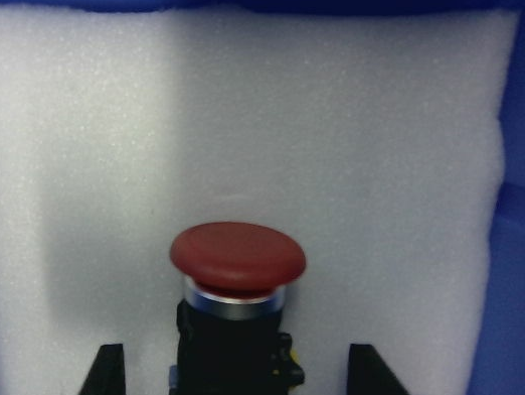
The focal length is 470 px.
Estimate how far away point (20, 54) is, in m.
0.140
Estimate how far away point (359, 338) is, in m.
0.162
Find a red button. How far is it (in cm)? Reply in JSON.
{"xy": [233, 258], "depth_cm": 12.4}
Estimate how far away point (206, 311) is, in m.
0.126
